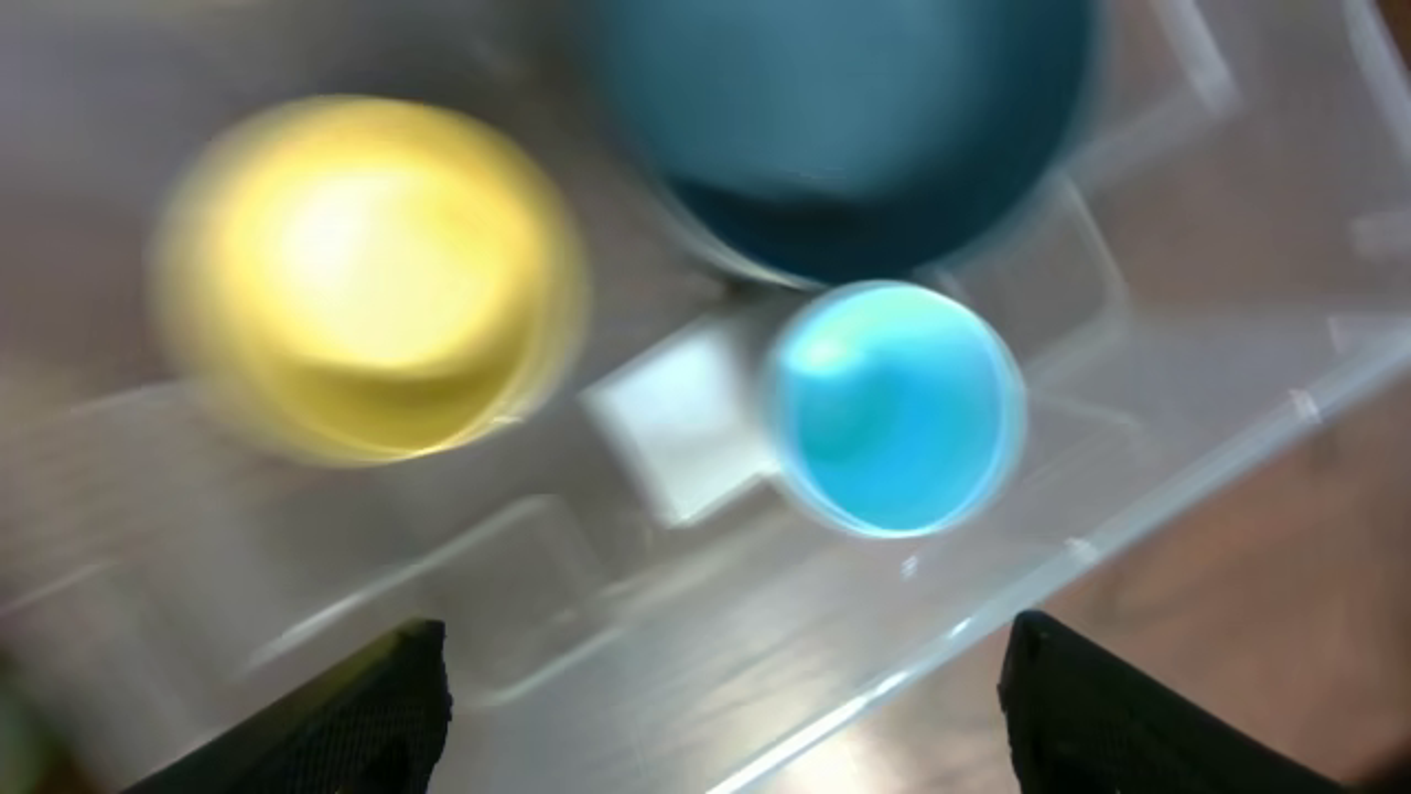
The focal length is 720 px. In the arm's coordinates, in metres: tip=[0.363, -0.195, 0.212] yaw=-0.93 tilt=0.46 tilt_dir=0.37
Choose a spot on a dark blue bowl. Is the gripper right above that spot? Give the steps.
Dark blue bowl: pixel (849, 129)
Spot straight below the gripper: (640, 468)
Error right in the picture ≈ 0.081 m
Error up in the picture ≈ 0.138 m
Picture right, in the arm's axes = (cos(yaw), sin(yaw)) = (cos(-0.93), sin(-0.93)) = (0.598, -0.802)
Picture up, in the arm's axes = (-sin(yaw), cos(yaw)) = (0.802, 0.598)
Move = error right × picture right + error up × picture up = 0.081 × (0.598, -0.802) + 0.138 × (0.802, 0.598) = (0.159, 0.018) m
Target = tip + move = (0.363, -0.195) + (0.159, 0.018) = (0.522, -0.177) m
Length of the move = √(0.159² + 0.018²) = 0.160 m
Lined up (within 0.02 m)? 0.160 ≥ 0.02, so no
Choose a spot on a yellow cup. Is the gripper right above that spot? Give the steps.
Yellow cup: pixel (369, 285)
Spot straight below the gripper: (640, 468)
Error right in the picture ≈ -0.106 m
Error up in the picture ≈ 0.074 m
Picture right, in the arm's axes = (cos(yaw), sin(yaw)) = (cos(-0.93), sin(-0.93)) = (0.598, -0.802)
Picture up, in the arm's axes = (-sin(yaw), cos(yaw)) = (0.802, 0.598)
Move = error right × picture right + error up × picture up = -0.106 × (0.598, -0.802) + 0.074 × (0.802, 0.598) = (-0.004, 0.129) m
Target = tip + move = (0.363, -0.195) + (-0.004, 0.129) = (0.359, -0.066) m
Length of the move = √((-0.004)² + 0.129²) = 0.129 m
Lined up (within 0.02 m)? 0.129 ≥ 0.02, so no
